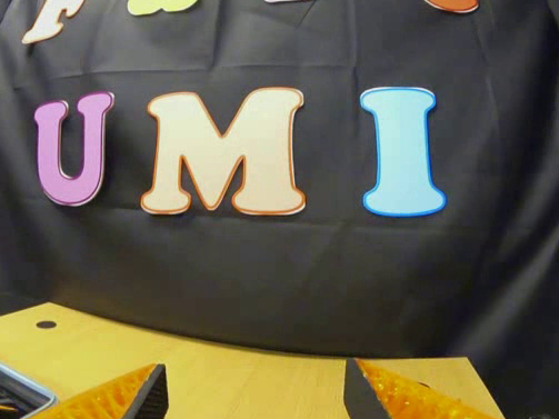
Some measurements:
How far off is the spot at x=173, y=201 from whoever took this picture? Use cm. Number only.
Answer: 76.6
How far off is the spot at x=489, y=352 from whoever took this picture? Use cm. Number only.
Answer: 68.2
How far off is the spot at x=429, y=143 from whoever took this picture? Use cm. Number only.
Answer: 70.8
How far off is the spot at x=348, y=78 from whoever took this picture? Use cm. Number only.
Answer: 73.5
How far off is the spot at x=541, y=266 from whoever took this picture? Use cm. Number only.
Answer: 67.6
How far off is the spot at x=189, y=120 from whoever took this picture? Use cm. Number only.
Answer: 76.5
